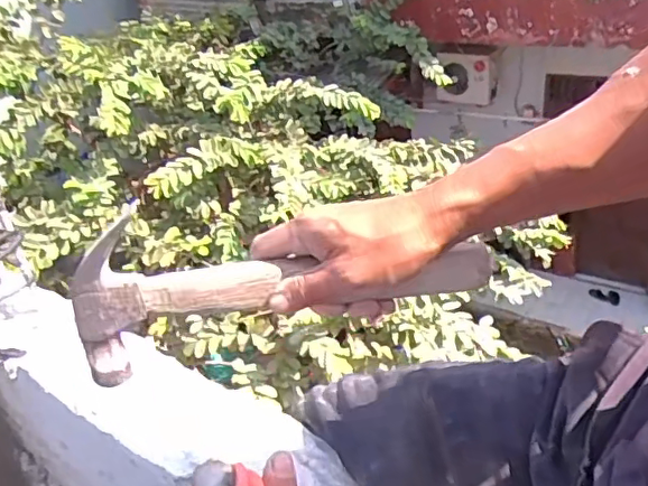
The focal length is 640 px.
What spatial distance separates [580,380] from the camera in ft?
1.398

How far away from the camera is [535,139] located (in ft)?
1.306

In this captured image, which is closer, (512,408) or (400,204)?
(400,204)

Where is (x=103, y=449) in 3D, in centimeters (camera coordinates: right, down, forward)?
(-23.4, 22.0, 67.6)

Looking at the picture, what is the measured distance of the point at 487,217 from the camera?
1.323 ft

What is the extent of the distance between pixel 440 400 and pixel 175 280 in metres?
0.224

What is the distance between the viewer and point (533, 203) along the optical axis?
398 millimetres

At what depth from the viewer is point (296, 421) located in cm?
63.6

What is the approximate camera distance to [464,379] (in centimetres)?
50.3

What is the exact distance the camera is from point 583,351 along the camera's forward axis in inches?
17.35

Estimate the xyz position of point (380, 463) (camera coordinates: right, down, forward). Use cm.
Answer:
(4.6, 17.9, 51.7)

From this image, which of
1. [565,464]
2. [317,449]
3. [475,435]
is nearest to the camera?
[565,464]

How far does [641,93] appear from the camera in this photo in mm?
373

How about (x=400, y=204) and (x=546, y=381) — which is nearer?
(x=400, y=204)

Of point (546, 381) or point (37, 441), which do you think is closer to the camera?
point (546, 381)

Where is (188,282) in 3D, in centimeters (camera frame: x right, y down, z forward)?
(-9.2, 2.7, 43.1)

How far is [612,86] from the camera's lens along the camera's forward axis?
1.268 feet

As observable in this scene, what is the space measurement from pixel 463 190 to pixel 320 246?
98 mm

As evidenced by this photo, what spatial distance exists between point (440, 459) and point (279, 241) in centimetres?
20.0

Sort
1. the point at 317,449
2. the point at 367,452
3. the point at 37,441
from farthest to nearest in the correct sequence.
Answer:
1. the point at 37,441
2. the point at 317,449
3. the point at 367,452

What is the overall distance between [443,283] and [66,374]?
48.6cm

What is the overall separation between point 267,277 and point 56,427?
1.521ft

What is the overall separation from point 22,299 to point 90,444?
0.811 ft
